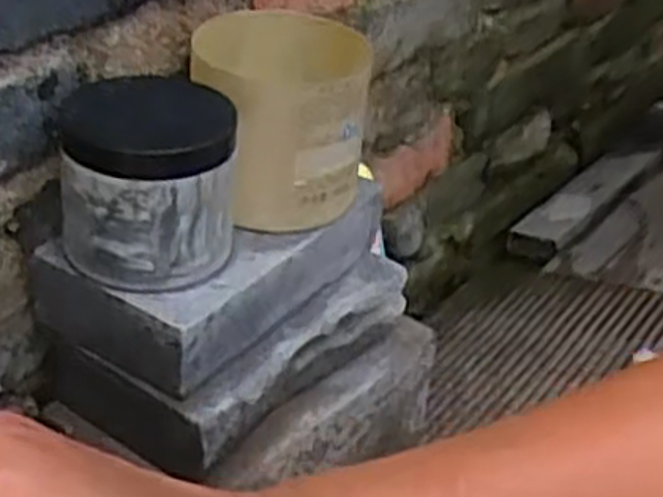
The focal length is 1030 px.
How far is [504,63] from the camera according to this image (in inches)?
37.30

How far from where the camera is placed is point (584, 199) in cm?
110.5

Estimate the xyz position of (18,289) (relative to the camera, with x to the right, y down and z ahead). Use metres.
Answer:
(-0.174, 0.023, 0.565)

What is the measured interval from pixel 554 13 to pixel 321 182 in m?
0.52

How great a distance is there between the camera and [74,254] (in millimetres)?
532

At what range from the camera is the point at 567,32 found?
40.94 inches

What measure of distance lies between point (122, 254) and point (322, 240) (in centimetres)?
13.8

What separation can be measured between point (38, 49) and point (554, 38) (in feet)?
2.07

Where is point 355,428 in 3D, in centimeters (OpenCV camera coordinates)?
(1.5, 11.2, 64.2)

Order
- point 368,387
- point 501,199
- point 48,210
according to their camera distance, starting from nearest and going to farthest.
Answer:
point 48,210, point 368,387, point 501,199

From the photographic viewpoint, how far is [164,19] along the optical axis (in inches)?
23.23

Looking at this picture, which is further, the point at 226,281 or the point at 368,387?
the point at 368,387

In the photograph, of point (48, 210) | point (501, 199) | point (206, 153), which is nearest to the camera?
point (206, 153)

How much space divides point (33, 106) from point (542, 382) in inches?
18.72

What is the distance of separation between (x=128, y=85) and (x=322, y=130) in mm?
107

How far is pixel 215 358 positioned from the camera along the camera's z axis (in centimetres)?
54.3

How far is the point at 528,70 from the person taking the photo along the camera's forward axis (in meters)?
0.99

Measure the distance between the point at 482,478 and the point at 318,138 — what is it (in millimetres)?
333

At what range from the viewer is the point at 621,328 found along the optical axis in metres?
0.88

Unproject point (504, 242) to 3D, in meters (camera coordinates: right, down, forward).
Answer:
(0.180, -0.007, 1.079)

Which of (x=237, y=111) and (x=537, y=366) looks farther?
(x=537, y=366)

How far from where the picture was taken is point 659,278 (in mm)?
955
